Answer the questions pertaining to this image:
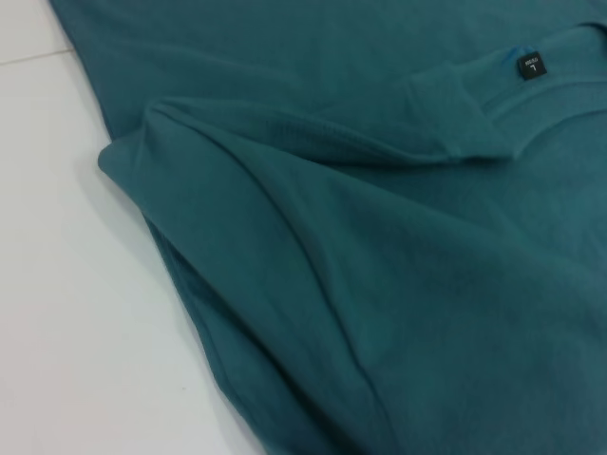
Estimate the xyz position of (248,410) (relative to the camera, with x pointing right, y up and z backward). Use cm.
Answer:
(-1.9, -6.5, -20.4)

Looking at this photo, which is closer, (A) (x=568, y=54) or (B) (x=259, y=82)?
(B) (x=259, y=82)

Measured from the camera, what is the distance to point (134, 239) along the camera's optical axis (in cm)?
23.7

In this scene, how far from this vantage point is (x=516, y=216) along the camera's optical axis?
284 mm

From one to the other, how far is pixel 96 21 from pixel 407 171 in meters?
0.180

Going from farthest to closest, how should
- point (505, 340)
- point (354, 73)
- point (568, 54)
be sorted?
point (568, 54)
point (354, 73)
point (505, 340)

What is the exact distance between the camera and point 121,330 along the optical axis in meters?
0.214

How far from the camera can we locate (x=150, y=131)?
251 millimetres

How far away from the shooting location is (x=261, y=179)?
233mm

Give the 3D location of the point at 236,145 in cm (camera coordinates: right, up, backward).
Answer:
(-2.8, 3.3, -23.7)

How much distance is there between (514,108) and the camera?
1.082 ft

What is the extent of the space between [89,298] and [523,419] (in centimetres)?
16.9

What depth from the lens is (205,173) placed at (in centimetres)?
23.5

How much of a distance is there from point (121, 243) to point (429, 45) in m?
0.224

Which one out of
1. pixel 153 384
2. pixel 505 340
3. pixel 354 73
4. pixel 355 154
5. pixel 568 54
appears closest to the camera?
pixel 153 384

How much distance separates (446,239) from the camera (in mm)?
247

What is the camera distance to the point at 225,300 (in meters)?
0.215

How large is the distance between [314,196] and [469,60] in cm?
17.3

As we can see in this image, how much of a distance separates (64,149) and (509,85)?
245 mm

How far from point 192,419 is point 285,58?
20.2 centimetres

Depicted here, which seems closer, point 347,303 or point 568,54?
point 347,303

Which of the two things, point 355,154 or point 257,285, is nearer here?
point 257,285

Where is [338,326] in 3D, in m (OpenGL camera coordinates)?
(0.013, -0.037, -0.219)
